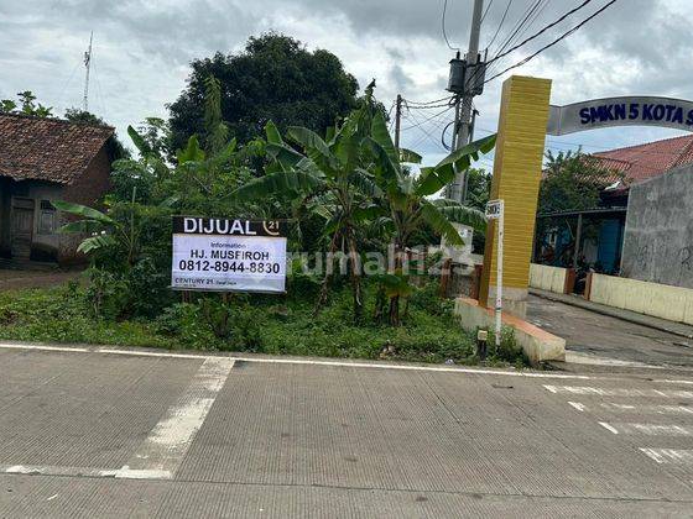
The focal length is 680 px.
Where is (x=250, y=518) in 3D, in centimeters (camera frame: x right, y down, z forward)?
(-63, 170, 446)

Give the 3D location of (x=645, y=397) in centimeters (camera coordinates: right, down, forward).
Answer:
(381, 176, 859)

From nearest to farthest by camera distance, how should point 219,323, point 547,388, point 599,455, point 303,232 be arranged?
1. point 599,455
2. point 547,388
3. point 219,323
4. point 303,232

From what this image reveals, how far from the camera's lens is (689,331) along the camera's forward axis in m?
16.3

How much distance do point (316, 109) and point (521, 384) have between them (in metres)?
23.4

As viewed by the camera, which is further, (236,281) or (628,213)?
(628,213)

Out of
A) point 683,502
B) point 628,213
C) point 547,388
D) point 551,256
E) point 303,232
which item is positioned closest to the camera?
point 683,502

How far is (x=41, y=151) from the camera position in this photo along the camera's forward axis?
81.4 feet

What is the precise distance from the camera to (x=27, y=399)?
22.8ft

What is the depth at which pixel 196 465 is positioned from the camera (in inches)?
212

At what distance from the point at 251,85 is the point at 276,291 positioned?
21647 mm

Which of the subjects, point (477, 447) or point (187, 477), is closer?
point (187, 477)

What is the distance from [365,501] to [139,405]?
3.09 metres

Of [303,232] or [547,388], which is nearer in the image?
[547,388]

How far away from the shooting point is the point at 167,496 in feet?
15.6

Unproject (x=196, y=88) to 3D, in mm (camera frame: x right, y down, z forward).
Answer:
(-7141, -8145, 32358)

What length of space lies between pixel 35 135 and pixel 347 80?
1390cm

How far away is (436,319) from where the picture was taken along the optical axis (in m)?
13.7

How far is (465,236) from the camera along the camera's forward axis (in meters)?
17.3

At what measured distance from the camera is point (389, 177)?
11350mm

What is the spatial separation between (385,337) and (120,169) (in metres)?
7.86

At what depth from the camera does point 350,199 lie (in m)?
12.2

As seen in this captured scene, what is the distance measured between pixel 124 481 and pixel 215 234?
6.18m
